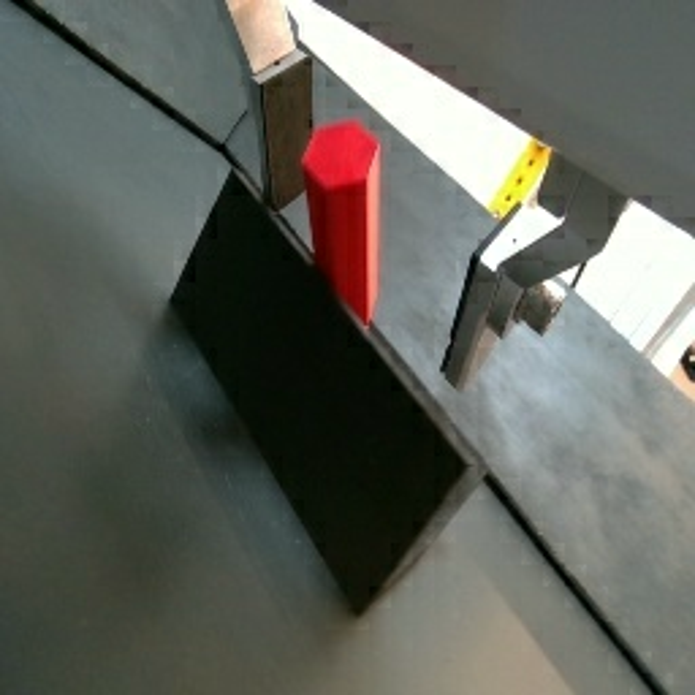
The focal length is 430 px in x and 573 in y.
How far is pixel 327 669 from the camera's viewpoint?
0.105m

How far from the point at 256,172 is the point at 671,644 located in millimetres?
473

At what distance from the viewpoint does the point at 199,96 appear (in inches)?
17.66

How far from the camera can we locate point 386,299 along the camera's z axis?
0.402 m

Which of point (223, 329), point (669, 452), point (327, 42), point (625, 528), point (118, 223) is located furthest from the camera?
point (327, 42)

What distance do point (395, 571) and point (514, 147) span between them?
1.713 feet

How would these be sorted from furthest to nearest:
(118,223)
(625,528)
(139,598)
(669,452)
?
(669,452) → (625,528) → (118,223) → (139,598)

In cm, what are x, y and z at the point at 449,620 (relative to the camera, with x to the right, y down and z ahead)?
(4.1, 7.6, 15.9)

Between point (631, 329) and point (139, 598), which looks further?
point (631, 329)

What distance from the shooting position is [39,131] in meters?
0.193

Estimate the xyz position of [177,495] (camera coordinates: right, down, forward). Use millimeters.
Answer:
(-42, 28, 109)

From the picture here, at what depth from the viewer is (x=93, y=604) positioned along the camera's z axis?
7.7 centimetres

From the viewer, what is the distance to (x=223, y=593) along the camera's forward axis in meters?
0.099

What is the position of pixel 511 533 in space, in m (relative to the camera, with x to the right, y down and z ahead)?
(0.118, 0.094, 0.289)

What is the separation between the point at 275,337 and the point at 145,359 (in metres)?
0.042

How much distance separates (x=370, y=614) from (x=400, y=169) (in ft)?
1.380

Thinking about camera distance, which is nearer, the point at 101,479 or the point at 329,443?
the point at 101,479

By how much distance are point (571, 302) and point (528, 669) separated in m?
0.311

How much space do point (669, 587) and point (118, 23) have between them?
0.550 m

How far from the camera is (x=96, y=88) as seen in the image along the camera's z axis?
0.308 meters

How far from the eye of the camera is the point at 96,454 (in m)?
0.100

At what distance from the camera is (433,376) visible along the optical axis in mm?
367

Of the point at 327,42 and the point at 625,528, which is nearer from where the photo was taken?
the point at 625,528
